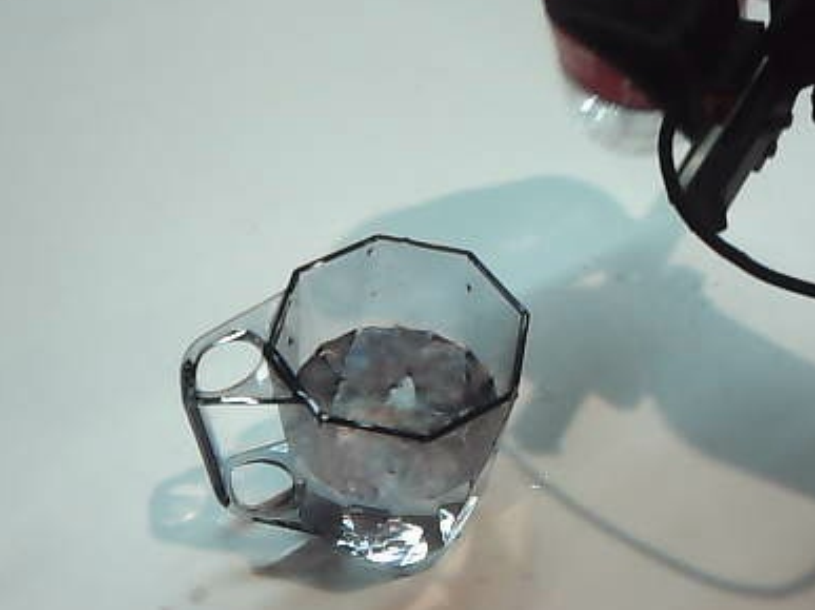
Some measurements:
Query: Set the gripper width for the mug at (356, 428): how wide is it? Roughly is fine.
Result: 10 cm.
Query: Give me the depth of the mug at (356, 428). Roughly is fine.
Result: 28 cm.
